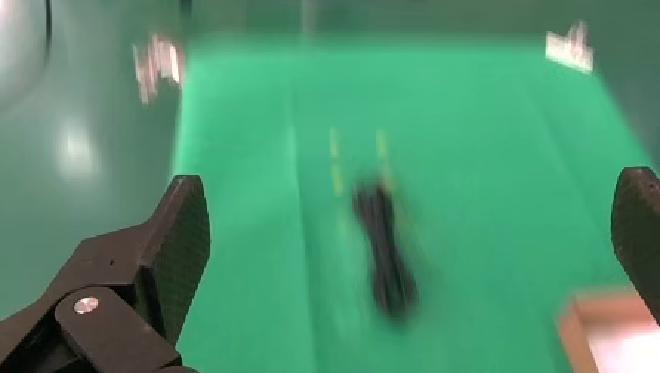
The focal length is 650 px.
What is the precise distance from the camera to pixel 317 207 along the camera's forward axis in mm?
709

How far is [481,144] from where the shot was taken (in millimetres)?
792

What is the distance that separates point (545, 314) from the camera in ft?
2.057

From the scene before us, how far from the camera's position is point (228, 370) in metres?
0.577

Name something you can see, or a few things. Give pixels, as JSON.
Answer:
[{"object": "cable", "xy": [385, 246]}]

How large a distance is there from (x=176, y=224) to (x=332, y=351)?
0.487 metres

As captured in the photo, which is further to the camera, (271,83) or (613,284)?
(271,83)

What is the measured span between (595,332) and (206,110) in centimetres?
51.1

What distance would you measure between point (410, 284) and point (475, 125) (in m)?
0.267

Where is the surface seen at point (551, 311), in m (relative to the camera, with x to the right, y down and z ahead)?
(0.218, 0.123, 0.629)

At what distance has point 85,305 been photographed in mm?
103

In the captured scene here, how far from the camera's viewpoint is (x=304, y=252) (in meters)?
0.666

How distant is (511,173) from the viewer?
29.85 inches

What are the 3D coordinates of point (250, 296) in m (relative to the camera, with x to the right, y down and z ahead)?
(-0.075, 0.105, 0.629)

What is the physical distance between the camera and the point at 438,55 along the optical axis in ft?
3.009

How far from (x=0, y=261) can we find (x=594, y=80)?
774 millimetres

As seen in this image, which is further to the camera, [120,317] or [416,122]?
[416,122]

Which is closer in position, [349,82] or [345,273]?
[345,273]
